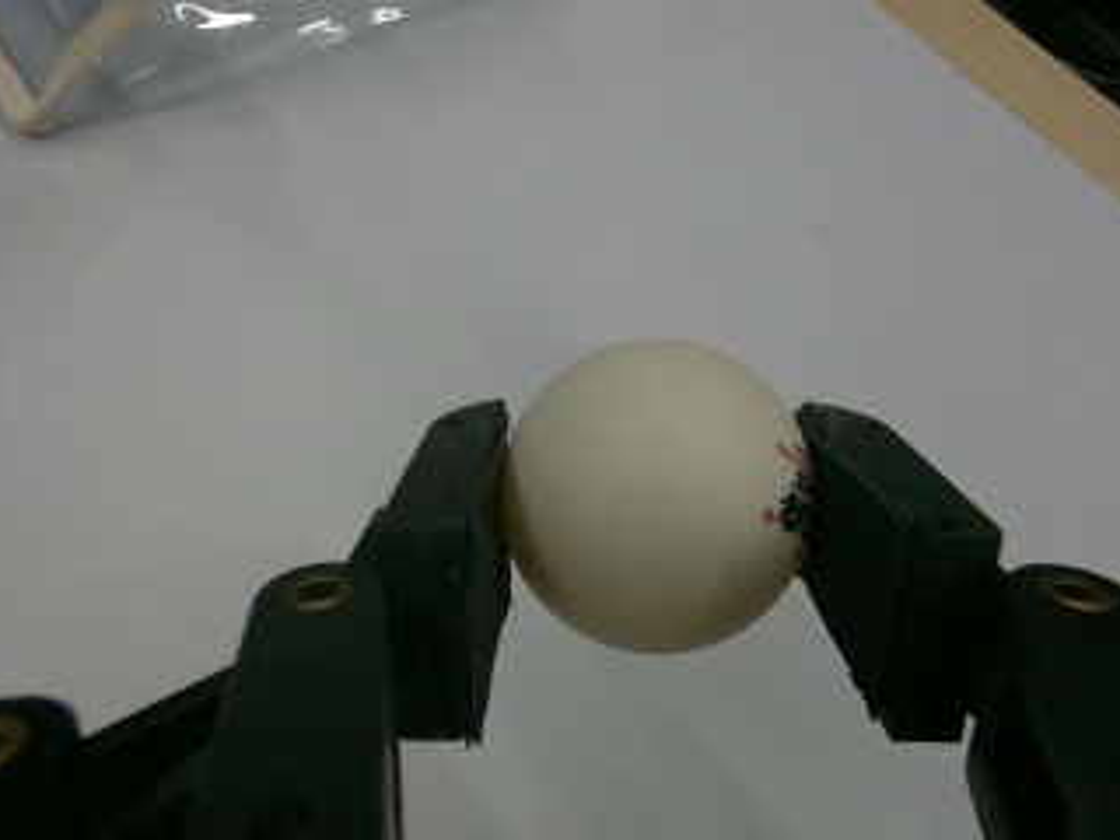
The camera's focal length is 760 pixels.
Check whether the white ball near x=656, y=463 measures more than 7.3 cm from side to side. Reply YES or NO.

NO

